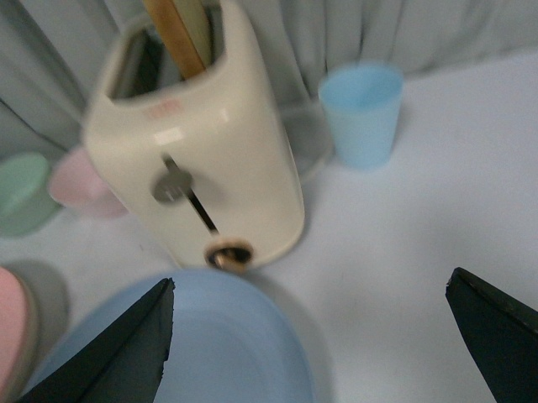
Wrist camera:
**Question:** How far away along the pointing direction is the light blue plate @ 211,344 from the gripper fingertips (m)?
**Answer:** ~0.097 meters

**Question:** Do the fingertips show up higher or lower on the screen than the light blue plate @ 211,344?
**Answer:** Higher

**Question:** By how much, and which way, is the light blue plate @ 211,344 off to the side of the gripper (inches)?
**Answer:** Left by 2.1 inches

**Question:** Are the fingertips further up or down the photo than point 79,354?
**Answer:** Up

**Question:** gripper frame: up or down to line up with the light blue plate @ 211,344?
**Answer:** Down

